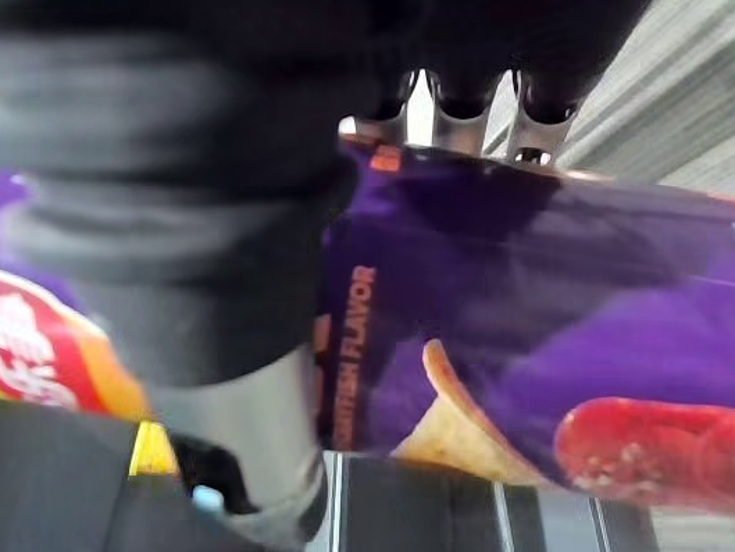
Question: How far is the surface at (197, 327) from me, looking through this camera?
1. 10.6 centimeters 2. 19.7 centimeters 3. 36.6 centimeters 4. 5.7 centimeters
Answer: 4

Question: I'd like the distance from the camera to the surface at (321, 317).
1. 34.4 centimeters 2. 4.0 centimeters 3. 16.8 centimeters 4. 8.2 centimeters
Answer: 4

Question: please estimate depth for the surface at (637, 237)
1. 4.7 centimeters 2. 8.7 centimeters
Answer: 2

